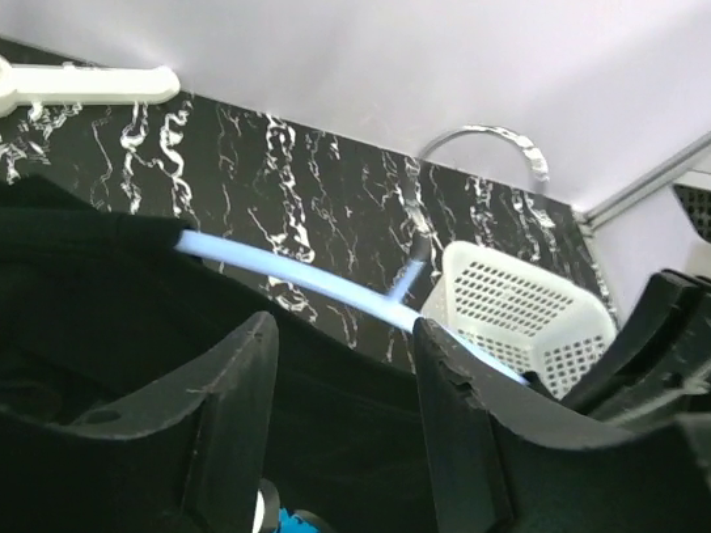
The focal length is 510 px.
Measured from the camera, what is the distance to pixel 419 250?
0.68 meters

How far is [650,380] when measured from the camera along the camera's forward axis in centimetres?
22.5

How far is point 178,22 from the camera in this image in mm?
535

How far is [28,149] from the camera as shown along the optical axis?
474mm

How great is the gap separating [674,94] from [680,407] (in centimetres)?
68.7

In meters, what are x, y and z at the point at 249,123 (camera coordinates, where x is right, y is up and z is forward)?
(-0.133, 0.180, 0.639)

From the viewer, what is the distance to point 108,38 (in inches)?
21.21

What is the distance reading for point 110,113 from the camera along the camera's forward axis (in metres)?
0.54

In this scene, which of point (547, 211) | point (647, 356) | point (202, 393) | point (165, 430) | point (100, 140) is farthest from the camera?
point (547, 211)

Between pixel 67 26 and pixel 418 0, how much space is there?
1.218 ft

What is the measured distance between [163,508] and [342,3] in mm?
571

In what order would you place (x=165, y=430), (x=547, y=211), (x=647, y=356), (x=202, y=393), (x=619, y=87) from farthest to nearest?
(x=547, y=211) > (x=619, y=87) > (x=647, y=356) > (x=202, y=393) > (x=165, y=430)

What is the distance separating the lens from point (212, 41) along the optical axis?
1.842ft

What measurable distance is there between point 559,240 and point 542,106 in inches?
10.08

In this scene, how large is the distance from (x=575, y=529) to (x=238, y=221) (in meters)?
0.53

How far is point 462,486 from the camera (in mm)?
86

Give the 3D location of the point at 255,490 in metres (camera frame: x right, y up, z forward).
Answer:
(-0.024, -0.053, 0.121)

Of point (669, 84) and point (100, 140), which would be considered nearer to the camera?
point (100, 140)

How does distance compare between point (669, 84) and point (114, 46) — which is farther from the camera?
point (669, 84)

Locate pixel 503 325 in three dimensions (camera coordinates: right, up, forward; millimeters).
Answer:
(193, -77, 667)

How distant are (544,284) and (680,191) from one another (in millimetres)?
393

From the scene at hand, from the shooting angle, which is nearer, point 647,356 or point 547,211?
point 647,356

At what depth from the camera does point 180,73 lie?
591 millimetres
